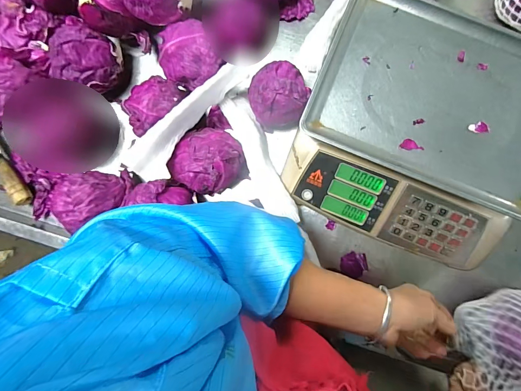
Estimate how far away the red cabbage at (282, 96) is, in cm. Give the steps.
Opposite edges: (278, 60), (278, 131)
Actual size ≈ 11.2 cm
Apparent size = 131 - 60 = 71 px
Focal length ≈ 310 px
Distance = focal length * actual size / apparent size = 310 * 11.2 / 71 = 48.9 cm
